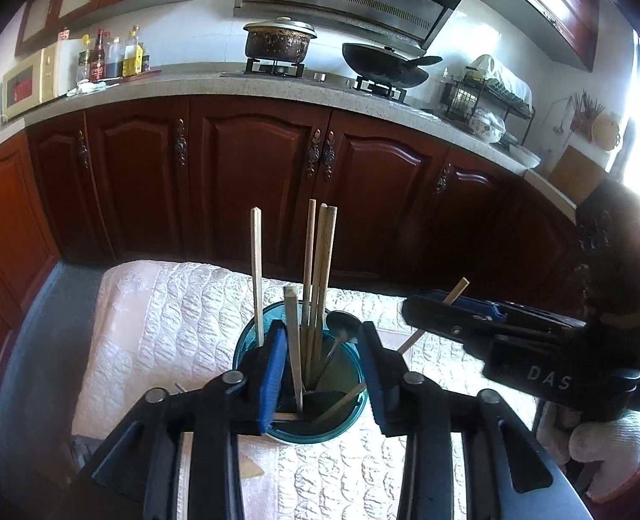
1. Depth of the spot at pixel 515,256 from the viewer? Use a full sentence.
The spot at pixel 515,256 is at a depth of 82.4 cm.
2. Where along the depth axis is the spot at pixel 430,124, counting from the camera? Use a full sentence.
The distance between the lens and the spot at pixel 430,124 is 65.4 cm.
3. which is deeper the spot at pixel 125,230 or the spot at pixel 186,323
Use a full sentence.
When the spot at pixel 125,230 and the spot at pixel 186,323 are compared by camera distance, the farther is the spot at pixel 125,230.
